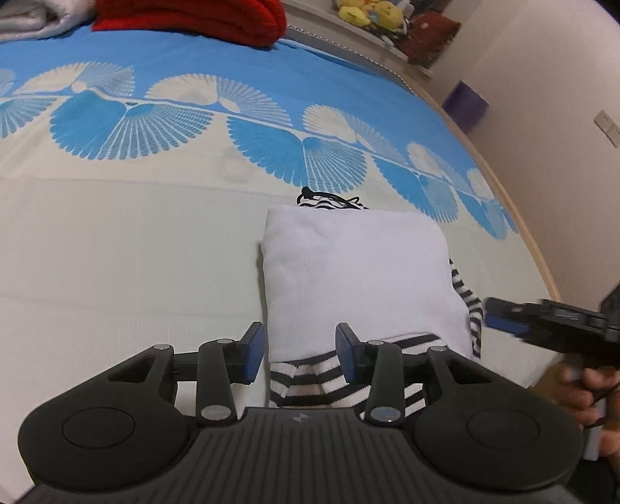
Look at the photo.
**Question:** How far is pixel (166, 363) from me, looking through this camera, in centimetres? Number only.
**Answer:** 8.0

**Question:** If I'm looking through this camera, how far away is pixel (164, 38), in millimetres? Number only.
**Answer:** 504

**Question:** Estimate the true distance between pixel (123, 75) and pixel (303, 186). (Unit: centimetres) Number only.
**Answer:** 41.4

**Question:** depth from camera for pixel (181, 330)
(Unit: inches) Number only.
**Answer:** 8.5

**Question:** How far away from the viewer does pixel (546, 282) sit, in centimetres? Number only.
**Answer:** 68.4

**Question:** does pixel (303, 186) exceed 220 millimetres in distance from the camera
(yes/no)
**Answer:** yes

